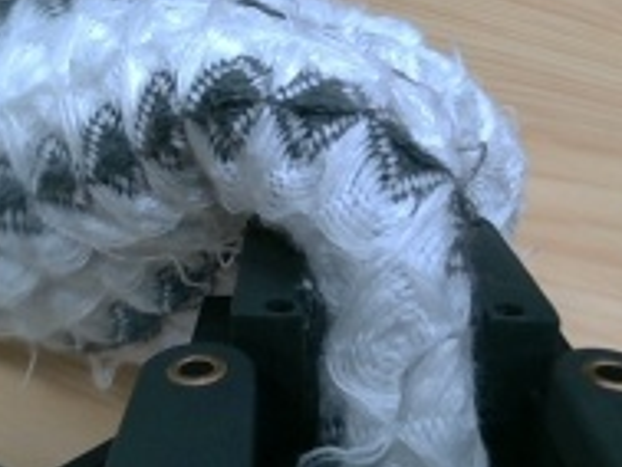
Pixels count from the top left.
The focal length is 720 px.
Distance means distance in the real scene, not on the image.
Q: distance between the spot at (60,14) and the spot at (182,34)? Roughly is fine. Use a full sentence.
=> As the crow flies, the spot at (60,14) to the spot at (182,34) is 2 cm.
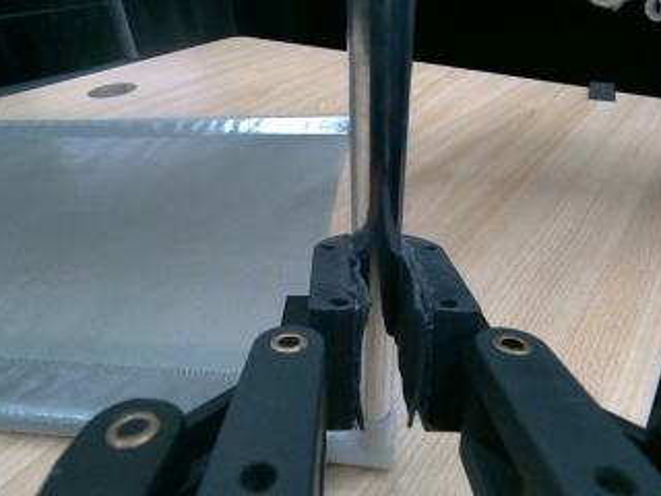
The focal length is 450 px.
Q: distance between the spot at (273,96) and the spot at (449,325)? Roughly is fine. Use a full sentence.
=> As the crow flies, the spot at (273,96) to the spot at (449,325) is 40 cm.
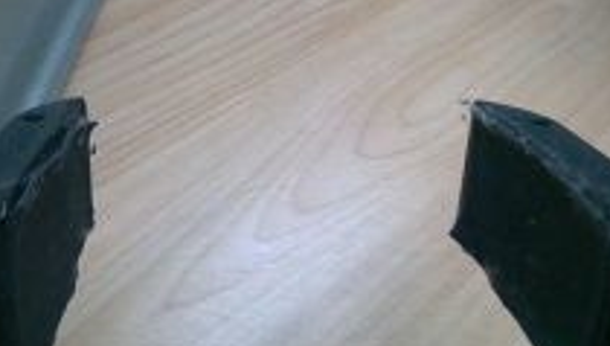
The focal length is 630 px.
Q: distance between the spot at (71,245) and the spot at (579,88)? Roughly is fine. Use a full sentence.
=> As the crow flies, the spot at (71,245) to the spot at (579,88) is 19 cm.
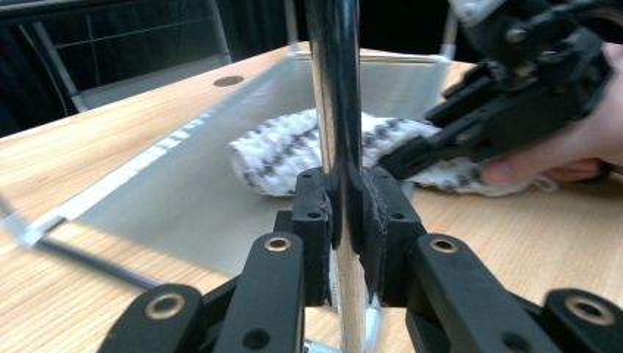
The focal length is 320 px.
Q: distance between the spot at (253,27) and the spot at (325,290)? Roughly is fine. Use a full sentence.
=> As the crow flies, the spot at (253,27) to the spot at (325,290) is 230 cm.
